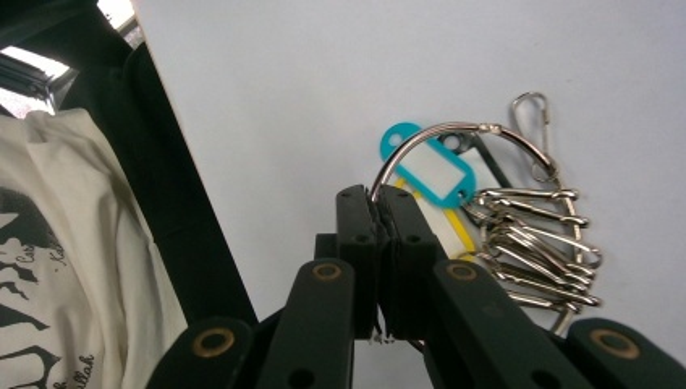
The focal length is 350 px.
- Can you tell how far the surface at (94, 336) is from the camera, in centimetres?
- approximately 26.5 centimetres
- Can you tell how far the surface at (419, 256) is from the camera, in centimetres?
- approximately 7.9 centimetres
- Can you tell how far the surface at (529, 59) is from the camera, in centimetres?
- approximately 15.0 centimetres
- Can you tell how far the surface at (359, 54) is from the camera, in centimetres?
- approximately 17.5 centimetres
